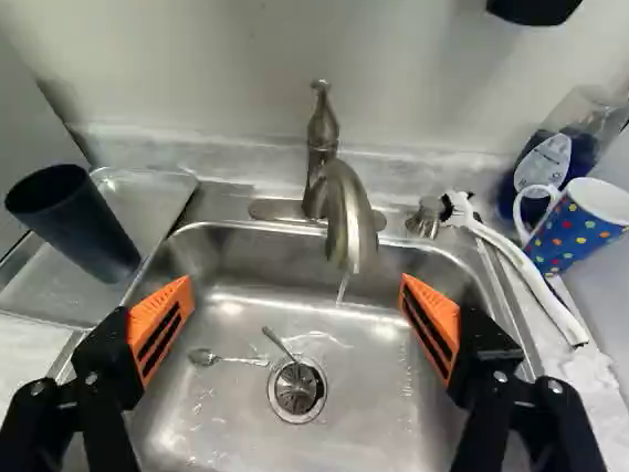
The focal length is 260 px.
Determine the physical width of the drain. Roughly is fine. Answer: 11 centimetres
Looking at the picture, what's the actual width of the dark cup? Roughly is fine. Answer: 8 centimetres
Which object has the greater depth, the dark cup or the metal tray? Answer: the metal tray
